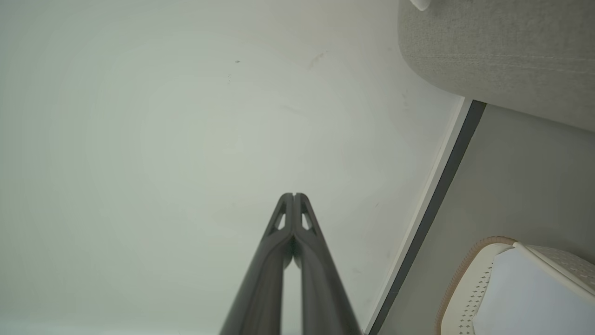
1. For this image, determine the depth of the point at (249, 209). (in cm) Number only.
64.9
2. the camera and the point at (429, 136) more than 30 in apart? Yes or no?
No.
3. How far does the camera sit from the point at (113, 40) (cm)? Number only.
43.7
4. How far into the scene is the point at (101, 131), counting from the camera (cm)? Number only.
52.3
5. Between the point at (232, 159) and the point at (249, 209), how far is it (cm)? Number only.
15.5
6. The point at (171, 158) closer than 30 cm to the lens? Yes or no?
No.
